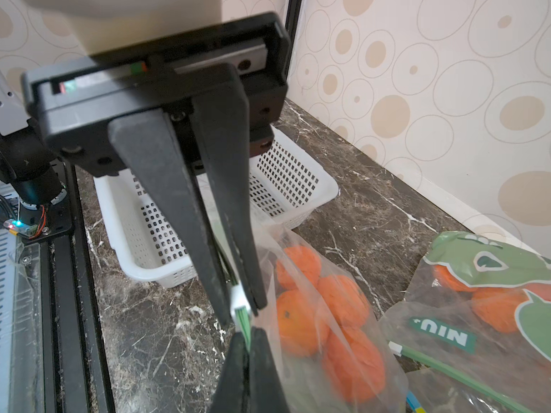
I'd like to know which is nearer the camera: the spot at pixel <132, 86> or the spot at pixel <485, 189>. Use a full sentence.
Between the spot at pixel <132, 86> and the spot at pixel <485, 189>, the one more in the foreground is the spot at pixel <132, 86>.
Determine the distance from the spot at pixel <132, 86> to the spot at pixel <478, 330>. Use a full sentence.
Taking depth into account, the spot at pixel <132, 86> and the spot at pixel <478, 330> are 16.2 inches apart.
Of the two, the spot at pixel <120, 121> and the spot at pixel <478, 330>, which is closest to the camera? Use a full sentence.
In the comparison between the spot at pixel <120, 121> and the spot at pixel <478, 330>, the closer to the camera is the spot at pixel <120, 121>.
